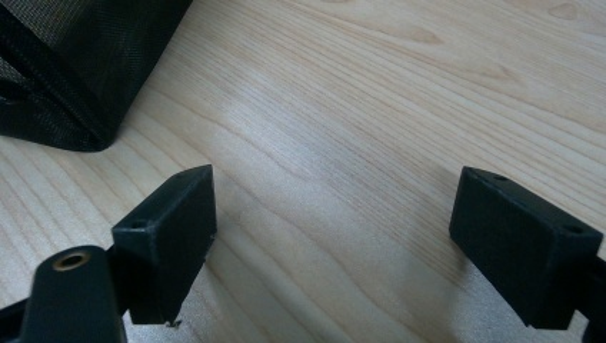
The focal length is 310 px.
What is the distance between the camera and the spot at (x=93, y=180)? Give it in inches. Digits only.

4.4

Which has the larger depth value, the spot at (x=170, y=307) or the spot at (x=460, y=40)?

spot at (x=460, y=40)

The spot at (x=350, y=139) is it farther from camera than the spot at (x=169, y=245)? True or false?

True.

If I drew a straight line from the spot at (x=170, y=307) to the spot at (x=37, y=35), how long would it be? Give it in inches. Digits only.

3.1

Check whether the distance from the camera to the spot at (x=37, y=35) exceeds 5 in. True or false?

False.

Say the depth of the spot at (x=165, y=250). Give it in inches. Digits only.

2.5

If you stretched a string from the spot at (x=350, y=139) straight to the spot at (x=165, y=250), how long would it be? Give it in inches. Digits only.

3.1

